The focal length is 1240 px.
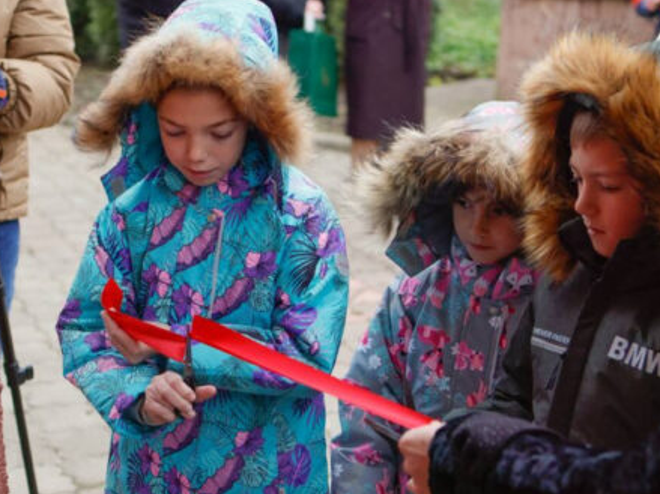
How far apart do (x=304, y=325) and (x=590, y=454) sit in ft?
3.31

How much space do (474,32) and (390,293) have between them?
1391cm

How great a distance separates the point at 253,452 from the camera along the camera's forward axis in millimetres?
2514

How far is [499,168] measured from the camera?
2499mm

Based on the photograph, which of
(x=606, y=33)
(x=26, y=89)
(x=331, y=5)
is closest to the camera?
(x=606, y=33)

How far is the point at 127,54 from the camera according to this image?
2606 millimetres

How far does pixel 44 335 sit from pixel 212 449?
3.36 meters

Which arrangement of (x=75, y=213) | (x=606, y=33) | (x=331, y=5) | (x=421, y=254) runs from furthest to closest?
(x=331, y=5) > (x=75, y=213) > (x=421, y=254) > (x=606, y=33)

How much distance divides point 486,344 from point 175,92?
0.82 metres

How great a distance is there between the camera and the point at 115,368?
8.13 ft

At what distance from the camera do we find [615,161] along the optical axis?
2.04 metres

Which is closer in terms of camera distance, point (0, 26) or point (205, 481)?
point (205, 481)

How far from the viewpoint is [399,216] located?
2718mm

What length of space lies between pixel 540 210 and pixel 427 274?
0.44 m

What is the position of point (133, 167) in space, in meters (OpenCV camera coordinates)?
(-0.43, -0.17, 2.67)

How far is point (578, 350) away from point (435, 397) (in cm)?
57

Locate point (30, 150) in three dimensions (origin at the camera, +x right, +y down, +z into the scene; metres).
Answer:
(-2.35, -0.76, 9.59)

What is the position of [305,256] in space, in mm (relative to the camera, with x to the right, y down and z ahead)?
(-50, 19, 2553)

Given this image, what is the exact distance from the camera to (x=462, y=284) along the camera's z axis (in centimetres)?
260

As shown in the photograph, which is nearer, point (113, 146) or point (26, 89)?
point (113, 146)

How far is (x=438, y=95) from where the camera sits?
468 inches

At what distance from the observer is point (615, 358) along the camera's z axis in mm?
2022
